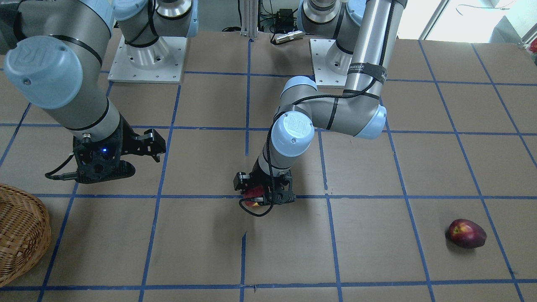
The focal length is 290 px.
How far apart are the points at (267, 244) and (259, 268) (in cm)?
6.4
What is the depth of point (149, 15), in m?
0.904
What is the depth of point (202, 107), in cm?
100.5
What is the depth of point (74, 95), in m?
0.368
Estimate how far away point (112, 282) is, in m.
0.724
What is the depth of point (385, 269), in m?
0.768
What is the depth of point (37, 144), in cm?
90.4
